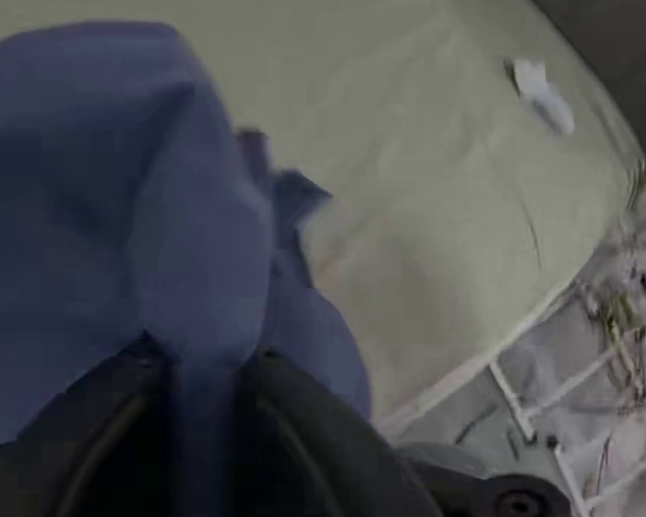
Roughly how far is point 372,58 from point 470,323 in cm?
27.0

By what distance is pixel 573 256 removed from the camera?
0.453m

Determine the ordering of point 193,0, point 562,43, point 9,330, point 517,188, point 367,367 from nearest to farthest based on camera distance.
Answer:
1. point 9,330
2. point 367,367
3. point 193,0
4. point 517,188
5. point 562,43

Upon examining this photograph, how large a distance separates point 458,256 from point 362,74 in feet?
0.620

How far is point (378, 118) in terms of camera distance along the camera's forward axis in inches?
14.36

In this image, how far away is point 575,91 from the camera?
636 mm

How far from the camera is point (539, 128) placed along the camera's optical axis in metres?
0.530

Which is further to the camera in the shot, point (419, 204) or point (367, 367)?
point (419, 204)

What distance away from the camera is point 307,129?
0.315 metres

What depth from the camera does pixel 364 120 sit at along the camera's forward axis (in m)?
0.353

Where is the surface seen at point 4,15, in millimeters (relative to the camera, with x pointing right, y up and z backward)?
(-229, 171, -210)

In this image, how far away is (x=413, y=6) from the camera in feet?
1.665

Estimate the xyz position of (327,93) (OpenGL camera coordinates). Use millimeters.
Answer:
(7, 138, -345)

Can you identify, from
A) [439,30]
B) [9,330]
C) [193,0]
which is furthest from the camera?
[439,30]

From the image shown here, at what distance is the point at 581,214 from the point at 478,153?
19.6cm

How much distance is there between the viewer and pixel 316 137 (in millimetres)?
317

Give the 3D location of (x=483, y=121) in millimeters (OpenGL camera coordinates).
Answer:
(191, 145, -460)

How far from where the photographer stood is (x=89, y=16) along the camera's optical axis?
0.250m

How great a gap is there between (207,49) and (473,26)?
0.468 metres

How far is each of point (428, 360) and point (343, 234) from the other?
107 millimetres

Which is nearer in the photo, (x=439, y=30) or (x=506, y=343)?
(x=506, y=343)
